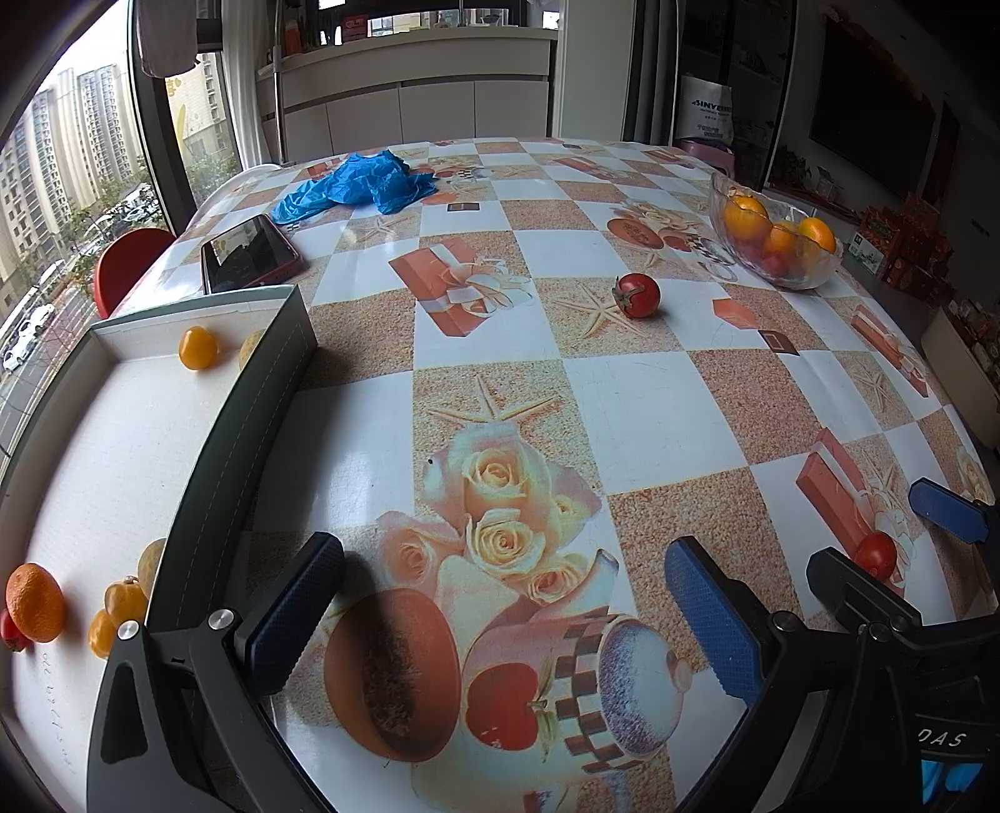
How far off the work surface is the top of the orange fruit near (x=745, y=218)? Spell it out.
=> Fifty-one millimetres
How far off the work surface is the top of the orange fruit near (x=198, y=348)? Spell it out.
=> Twenty-two millimetres
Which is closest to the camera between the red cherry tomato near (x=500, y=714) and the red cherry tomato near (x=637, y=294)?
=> The red cherry tomato near (x=500, y=714)
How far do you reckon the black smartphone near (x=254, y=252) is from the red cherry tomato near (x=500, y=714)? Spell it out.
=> Three hundred twenty millimetres
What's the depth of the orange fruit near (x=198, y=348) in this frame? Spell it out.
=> One hundred fifty millimetres
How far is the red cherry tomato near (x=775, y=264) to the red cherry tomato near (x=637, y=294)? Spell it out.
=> One hundred forty-four millimetres
